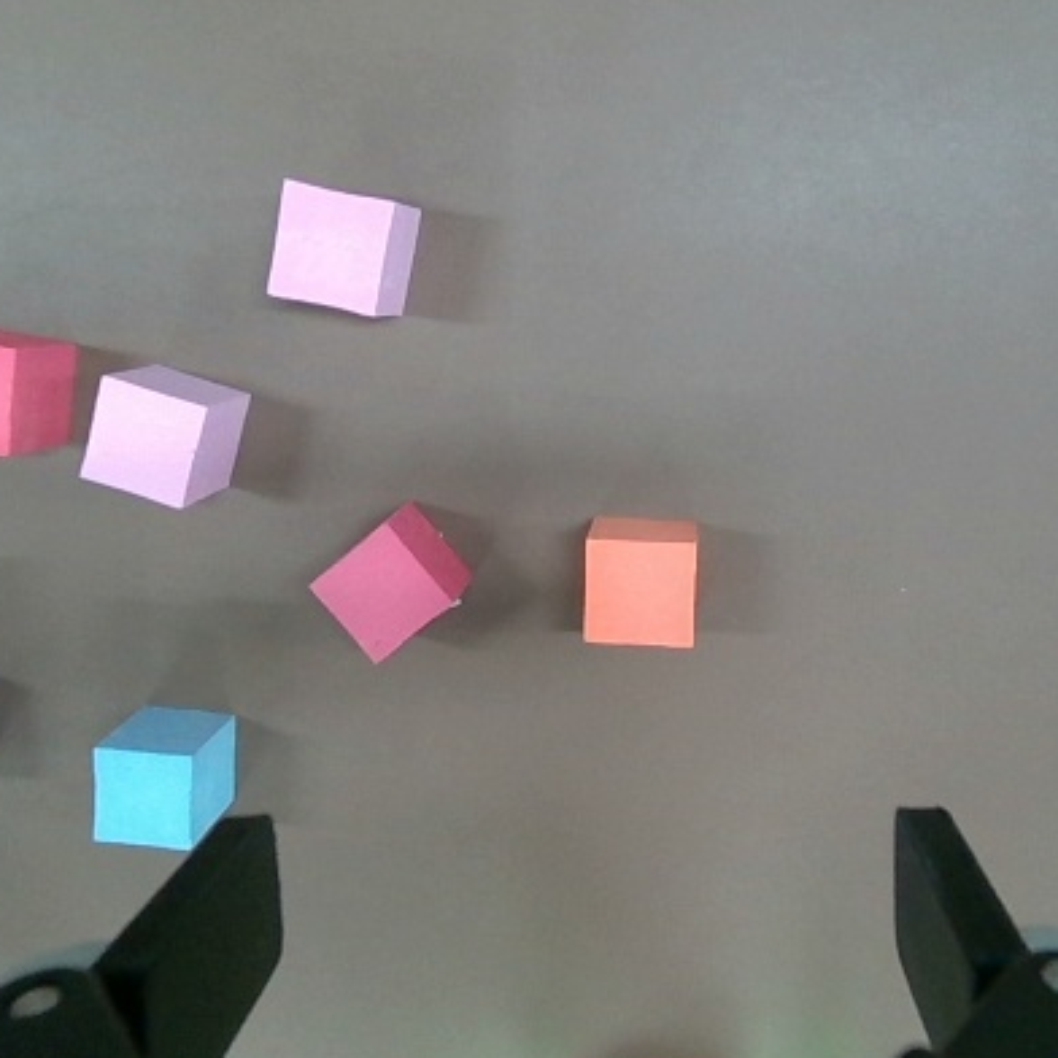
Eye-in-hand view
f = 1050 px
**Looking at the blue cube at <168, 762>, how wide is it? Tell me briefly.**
7.7 cm wide.

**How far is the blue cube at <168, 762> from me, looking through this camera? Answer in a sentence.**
It's 59.7 cm away.

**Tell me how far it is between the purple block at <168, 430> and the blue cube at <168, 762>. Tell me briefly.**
19.3 cm

